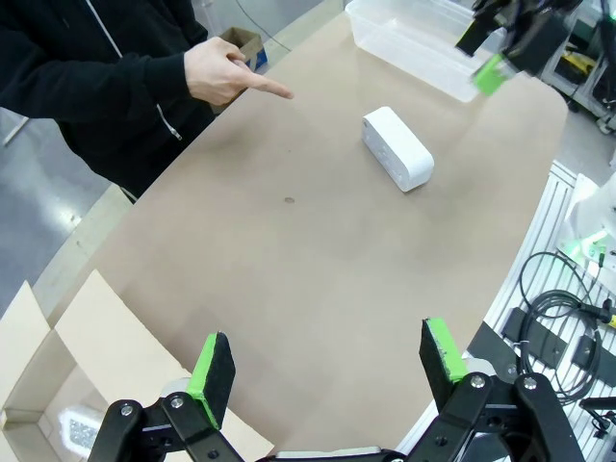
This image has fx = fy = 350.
Question: Actual length of the white block, please. In cm, please. Roughly is fine. Number only.
Answer: 14

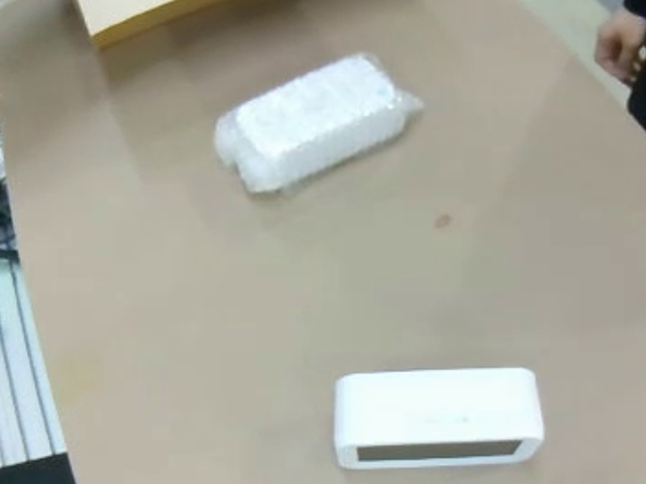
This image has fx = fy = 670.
Question: Actual length of the bare white unwrapped clock, please. In cm, please. Roughly is fine. Number only.
Answer: 13

